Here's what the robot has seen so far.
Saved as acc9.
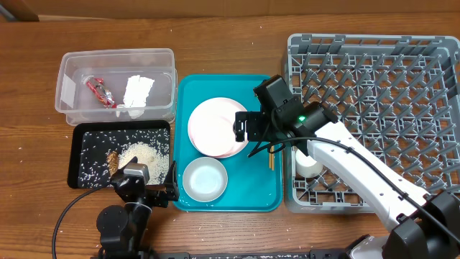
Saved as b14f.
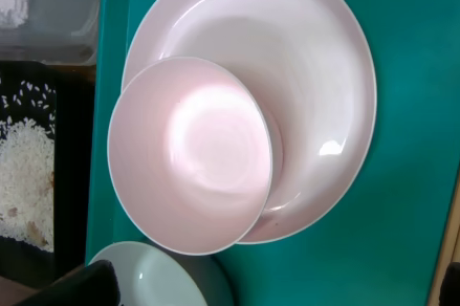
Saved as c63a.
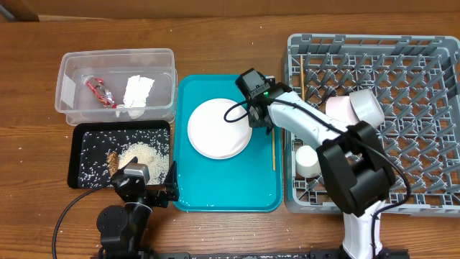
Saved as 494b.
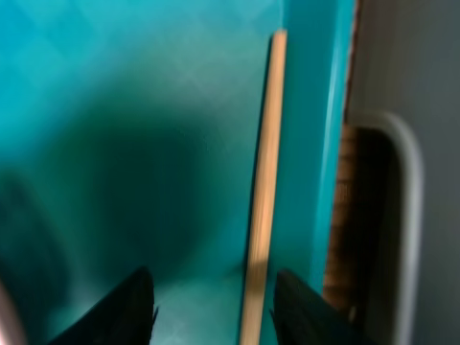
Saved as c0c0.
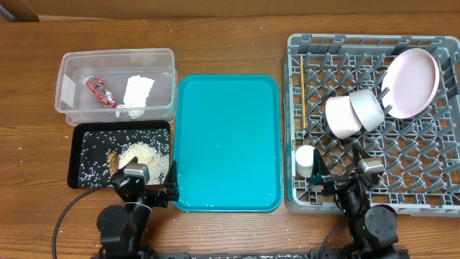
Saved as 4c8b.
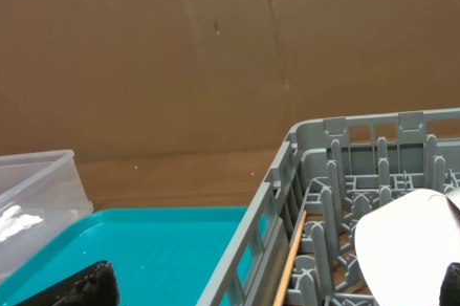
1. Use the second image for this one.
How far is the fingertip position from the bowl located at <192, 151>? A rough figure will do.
Approximately 183 mm.
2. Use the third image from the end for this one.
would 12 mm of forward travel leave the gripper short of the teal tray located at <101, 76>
Yes.
